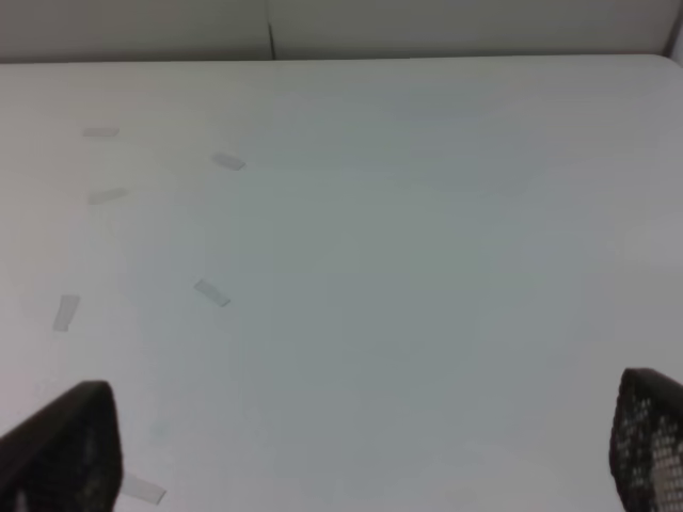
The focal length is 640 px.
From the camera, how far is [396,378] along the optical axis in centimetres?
37.8

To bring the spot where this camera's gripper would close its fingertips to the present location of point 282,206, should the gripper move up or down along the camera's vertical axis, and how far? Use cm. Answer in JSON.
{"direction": "up", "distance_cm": 7.2}

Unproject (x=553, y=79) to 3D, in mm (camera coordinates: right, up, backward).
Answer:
(205, 173, -621)

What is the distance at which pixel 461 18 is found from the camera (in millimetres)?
647

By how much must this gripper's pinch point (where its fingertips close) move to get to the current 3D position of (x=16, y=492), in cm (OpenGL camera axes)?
(-4.7, 0.0, 3.4)

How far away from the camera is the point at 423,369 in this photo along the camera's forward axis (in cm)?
38.2

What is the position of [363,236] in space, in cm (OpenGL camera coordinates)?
(1.8, 1.7, -47.0)

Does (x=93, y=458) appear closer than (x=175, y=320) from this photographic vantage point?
Yes

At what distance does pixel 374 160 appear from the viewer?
538 millimetres

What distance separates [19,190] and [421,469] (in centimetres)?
37.0

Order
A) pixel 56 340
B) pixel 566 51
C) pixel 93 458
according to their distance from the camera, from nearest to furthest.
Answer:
pixel 93 458
pixel 56 340
pixel 566 51

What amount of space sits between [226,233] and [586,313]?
25.0 cm

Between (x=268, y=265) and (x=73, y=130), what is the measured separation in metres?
0.247

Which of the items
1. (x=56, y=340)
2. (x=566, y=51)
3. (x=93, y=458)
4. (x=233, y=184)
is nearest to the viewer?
(x=93, y=458)

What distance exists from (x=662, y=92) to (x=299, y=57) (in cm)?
35.5

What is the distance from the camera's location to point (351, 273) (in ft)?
1.451

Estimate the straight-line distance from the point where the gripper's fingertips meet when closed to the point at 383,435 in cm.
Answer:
24.1

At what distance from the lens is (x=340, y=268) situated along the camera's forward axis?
0.446 m

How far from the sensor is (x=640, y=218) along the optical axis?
18.73 inches

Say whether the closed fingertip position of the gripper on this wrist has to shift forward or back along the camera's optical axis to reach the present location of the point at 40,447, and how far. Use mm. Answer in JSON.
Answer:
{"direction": "back", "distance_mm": 28}

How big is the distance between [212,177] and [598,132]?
32.8 centimetres

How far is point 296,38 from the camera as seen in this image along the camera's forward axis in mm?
665

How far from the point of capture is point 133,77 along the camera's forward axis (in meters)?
0.631

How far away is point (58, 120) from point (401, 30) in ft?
1.119

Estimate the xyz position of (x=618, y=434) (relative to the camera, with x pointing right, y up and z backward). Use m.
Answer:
(0.051, -0.032, -0.119)

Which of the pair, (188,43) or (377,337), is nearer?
(377,337)

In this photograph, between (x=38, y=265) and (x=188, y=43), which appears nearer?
(x=38, y=265)
